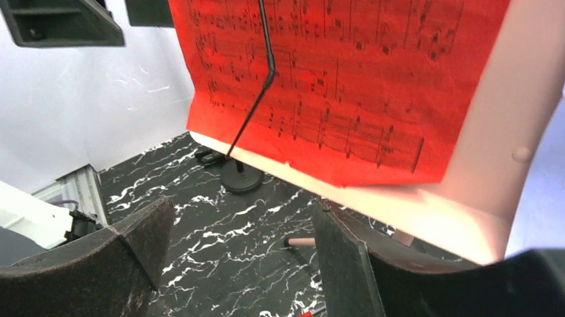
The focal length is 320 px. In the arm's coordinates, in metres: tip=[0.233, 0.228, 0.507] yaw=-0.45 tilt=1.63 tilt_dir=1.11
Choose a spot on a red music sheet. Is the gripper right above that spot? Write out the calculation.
Red music sheet: at (382, 51)
Spot straight below the gripper: below the picture
Error right in the picture ≈ 0.080 m
Error up in the picture ≈ 0.066 m
Picture right, in the arm's axes = (cos(yaw), sin(yaw)) = (cos(-0.45), sin(-0.45)) = (0.900, -0.435)
Picture up, in the arm's axes = (-sin(yaw), cos(yaw)) = (0.435, 0.900)
Move = error right * picture right + error up * picture up = 0.080 * (0.900, -0.435) + 0.066 * (0.435, 0.900) = (0.101, 0.025) m
Goal = tip + move = (0.233, 0.228) + (0.101, 0.025) = (0.334, 0.253) m
Distance to move = sqrt(0.101^2 + 0.025^2) = 0.104 m
Lined up (within 0.02 m)? 0.104 >= 0.02, so no
